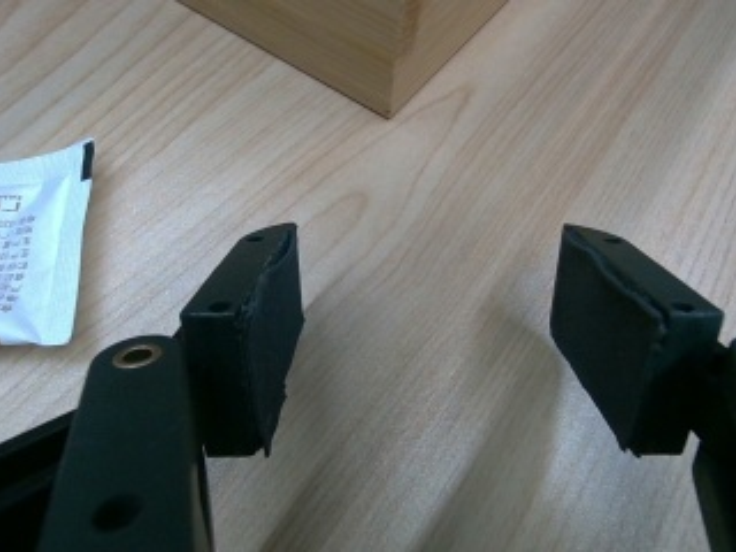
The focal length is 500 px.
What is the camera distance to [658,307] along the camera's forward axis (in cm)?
6.5

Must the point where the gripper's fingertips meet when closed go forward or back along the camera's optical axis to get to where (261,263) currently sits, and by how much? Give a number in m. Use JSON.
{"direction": "back", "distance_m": 0.027}

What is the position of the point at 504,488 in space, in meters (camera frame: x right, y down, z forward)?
(0.026, 0.041, 0.093)

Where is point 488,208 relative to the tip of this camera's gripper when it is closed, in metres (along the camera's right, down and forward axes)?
(0.019, -0.012, 0.016)

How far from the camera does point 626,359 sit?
2.81 inches

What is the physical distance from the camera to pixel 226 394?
0.070 m

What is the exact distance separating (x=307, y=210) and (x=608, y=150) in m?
0.084

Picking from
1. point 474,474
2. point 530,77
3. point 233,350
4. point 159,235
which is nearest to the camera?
point 233,350

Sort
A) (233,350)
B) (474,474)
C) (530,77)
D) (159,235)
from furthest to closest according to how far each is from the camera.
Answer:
(530,77), (159,235), (474,474), (233,350)

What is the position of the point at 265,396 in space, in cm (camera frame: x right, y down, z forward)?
(-1.5, 1.8, 7.5)

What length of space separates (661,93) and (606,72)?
17 millimetres

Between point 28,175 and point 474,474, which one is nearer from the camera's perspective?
point 474,474

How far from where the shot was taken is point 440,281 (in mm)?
113

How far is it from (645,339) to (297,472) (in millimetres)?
65

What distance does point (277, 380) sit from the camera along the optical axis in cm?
8.2

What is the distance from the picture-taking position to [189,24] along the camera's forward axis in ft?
0.492

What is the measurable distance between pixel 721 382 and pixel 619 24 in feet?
0.465

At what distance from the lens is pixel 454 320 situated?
109 mm

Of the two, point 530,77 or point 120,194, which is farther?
point 530,77

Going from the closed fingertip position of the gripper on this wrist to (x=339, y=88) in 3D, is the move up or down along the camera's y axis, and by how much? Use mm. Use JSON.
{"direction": "up", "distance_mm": 47}

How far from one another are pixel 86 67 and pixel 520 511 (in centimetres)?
15.4

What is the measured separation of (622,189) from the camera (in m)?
0.127

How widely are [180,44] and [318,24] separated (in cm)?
4.6

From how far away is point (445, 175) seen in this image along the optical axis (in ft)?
0.418

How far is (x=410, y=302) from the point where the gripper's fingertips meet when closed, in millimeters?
11

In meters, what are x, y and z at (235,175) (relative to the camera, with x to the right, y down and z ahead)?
(-0.032, -0.025, 0.125)

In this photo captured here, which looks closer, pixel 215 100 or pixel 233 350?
pixel 233 350
